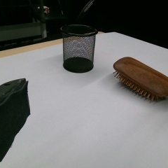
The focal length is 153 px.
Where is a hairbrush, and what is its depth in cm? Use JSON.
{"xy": [140, 76], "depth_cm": 31.8}
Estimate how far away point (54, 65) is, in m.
0.41
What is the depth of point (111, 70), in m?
0.41
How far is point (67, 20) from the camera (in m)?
2.25
